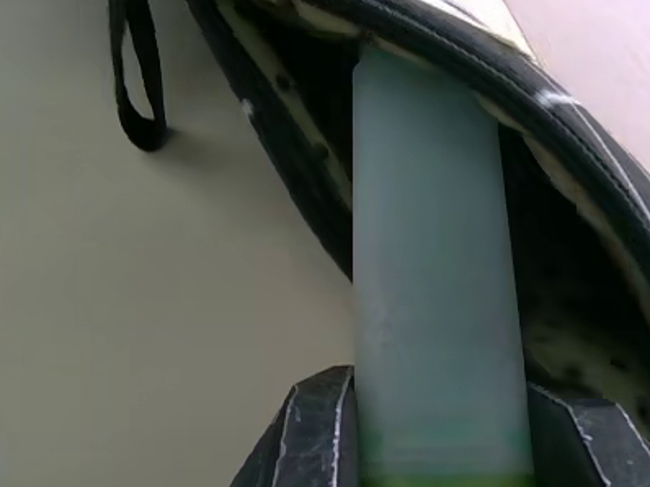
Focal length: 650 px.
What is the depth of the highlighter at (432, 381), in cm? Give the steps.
Actual size ≈ 2.3 cm
Edge pixels: (356, 383), (525, 379)
Apparent size = √((525 − 356)² + (383 − 379)²) = 169 px
Distance from the camera = focal length × actual size / apparent size = 650 × 2.3 / 169 = 8.8 cm
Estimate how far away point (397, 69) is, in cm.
9.7
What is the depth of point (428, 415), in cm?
8.4
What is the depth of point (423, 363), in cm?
8.7
